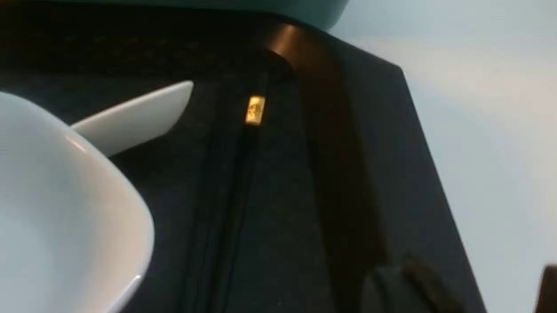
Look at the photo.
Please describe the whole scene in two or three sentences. A dark tray with a raised rim sits on a pale surface. A white, rounded dish is at the left with a white handle-like piece beside it, and a slim dark utensil with a gold-coloured band lies nearby. Part of a greenish object shows at the top, and dark gripper parts appear at the lower right.
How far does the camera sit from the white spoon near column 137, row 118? It's 13.1 inches away.
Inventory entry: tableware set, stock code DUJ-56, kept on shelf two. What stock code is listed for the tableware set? DUJ-56
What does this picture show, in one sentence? It shows a close view of a dark tray on a white surface, holding a white bowl, a white spoon-like piece and a thin dark stick with a gold band.
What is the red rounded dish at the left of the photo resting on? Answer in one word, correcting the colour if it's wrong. White
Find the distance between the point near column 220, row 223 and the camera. That's 12.4 inches.
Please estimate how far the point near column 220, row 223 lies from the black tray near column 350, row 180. About 2.1 inches, straight-line.
